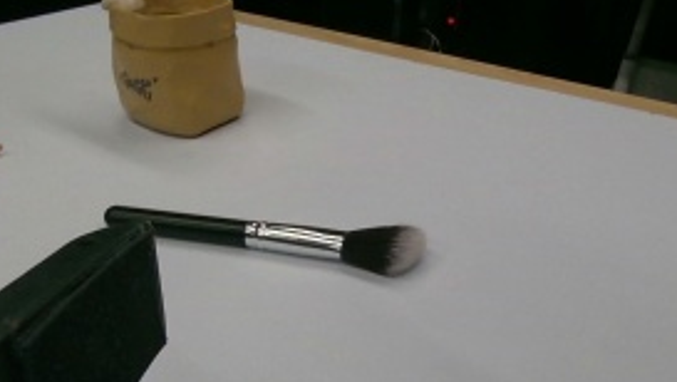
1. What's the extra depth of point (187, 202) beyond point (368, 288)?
about 2.4 in
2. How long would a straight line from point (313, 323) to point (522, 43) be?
about 69.0 in
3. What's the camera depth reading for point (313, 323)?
about 8.3 in
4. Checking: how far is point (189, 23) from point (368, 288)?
about 7.6 in
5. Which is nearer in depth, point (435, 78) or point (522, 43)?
point (435, 78)
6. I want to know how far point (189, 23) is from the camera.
about 12.7 in
